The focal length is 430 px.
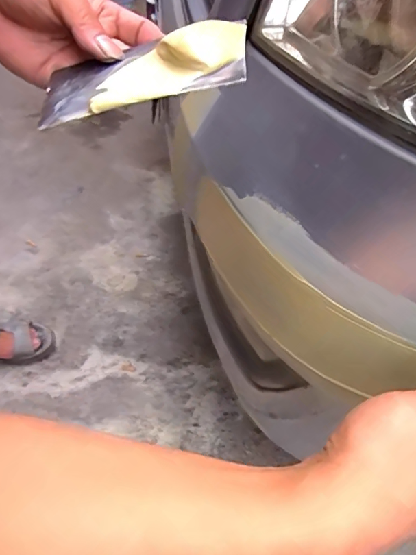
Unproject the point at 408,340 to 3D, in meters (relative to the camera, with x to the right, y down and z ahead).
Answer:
(0.124, 0.039, 0.261)

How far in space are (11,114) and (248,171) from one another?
1.617 m

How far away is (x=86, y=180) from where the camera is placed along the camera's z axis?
4.813 ft

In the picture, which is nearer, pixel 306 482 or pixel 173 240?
pixel 306 482

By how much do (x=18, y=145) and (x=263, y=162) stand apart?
1.492 metres

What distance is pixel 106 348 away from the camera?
1.042 m

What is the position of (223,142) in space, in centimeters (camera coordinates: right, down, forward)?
(1.4, -12.2, 37.9)

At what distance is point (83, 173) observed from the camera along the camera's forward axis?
1.488m

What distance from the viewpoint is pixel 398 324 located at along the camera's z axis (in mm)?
258

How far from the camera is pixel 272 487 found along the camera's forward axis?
0.630 feet

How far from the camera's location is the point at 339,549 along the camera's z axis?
178 millimetres

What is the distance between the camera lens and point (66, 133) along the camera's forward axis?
158.4 centimetres

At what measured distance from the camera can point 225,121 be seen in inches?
14.96

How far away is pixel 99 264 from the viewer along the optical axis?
1.242m

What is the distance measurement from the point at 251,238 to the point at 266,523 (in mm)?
205

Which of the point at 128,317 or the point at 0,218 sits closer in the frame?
the point at 128,317

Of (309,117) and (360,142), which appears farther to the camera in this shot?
(309,117)

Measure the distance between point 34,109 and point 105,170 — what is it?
0.453 m

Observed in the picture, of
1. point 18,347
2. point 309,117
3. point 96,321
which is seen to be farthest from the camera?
point 96,321

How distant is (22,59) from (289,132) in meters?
0.196

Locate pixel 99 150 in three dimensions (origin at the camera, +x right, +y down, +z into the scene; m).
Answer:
(-0.401, -0.471, 1.571)

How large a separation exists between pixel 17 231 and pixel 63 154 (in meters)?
0.385

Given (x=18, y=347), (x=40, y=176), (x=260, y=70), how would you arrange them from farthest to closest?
(x=40, y=176)
(x=18, y=347)
(x=260, y=70)
